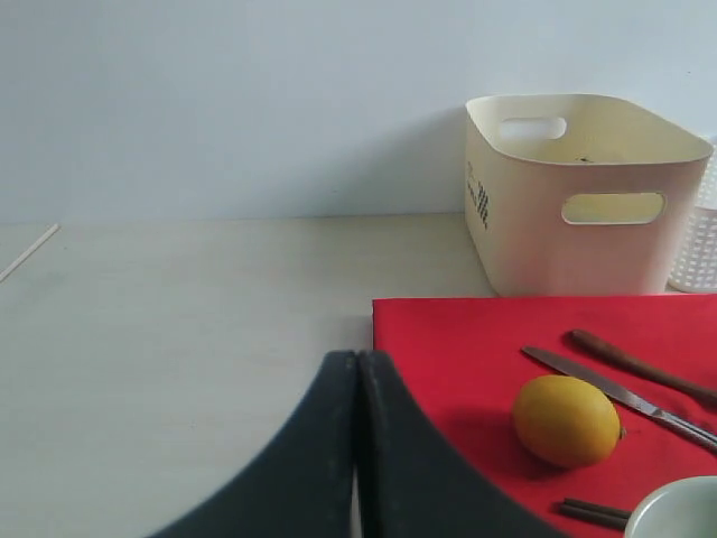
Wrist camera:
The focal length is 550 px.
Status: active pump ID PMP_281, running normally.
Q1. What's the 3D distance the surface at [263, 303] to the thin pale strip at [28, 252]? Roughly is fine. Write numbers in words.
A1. twelve inches

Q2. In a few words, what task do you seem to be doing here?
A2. Tabletop pick-and-place

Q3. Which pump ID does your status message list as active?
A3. The active pump ID is PMP_281.

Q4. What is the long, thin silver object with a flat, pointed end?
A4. It looks like a metal table knife.

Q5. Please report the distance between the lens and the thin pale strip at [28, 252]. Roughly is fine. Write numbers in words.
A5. twenty-five inches

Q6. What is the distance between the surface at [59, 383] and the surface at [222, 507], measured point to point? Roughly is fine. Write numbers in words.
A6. seventeen inches

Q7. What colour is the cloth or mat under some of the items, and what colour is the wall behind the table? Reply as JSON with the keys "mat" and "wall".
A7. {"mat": "red", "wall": "white"}

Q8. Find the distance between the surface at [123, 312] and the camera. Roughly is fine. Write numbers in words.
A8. twenty inches

